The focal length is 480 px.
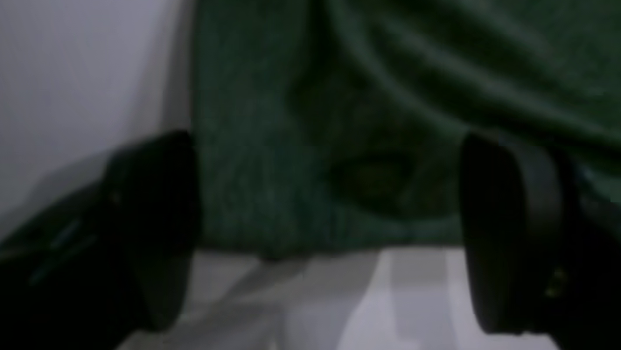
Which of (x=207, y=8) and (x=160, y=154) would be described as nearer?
(x=160, y=154)

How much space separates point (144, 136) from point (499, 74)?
0.110m

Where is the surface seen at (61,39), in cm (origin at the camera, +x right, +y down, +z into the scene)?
(-5.5, -3.0, 11.0)

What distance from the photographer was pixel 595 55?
16.6 centimetres

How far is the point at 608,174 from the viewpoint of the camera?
17.6cm

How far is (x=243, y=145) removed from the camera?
124 mm

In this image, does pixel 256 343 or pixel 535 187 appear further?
pixel 256 343

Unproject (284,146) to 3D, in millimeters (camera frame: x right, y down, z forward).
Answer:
(-7, -8, 129)

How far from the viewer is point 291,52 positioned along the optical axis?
12.9 cm

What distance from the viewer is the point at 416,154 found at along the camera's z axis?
5.42 inches

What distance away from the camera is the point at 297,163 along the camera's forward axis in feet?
0.426

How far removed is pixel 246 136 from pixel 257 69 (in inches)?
0.70

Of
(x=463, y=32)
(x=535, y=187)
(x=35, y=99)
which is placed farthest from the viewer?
(x=463, y=32)

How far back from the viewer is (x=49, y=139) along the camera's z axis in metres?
0.111

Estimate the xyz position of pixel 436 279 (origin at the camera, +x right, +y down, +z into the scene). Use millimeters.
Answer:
(40, 33, 145)

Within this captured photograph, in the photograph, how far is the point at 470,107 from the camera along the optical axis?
0.149m

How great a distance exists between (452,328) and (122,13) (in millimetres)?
129

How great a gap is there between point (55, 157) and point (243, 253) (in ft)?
0.162

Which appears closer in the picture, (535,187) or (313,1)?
(535,187)

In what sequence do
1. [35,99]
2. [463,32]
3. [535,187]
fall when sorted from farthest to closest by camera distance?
[463,32], [35,99], [535,187]

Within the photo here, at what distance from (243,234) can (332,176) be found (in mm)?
30

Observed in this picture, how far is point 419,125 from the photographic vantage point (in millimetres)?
136

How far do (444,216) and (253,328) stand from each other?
6.5 cm
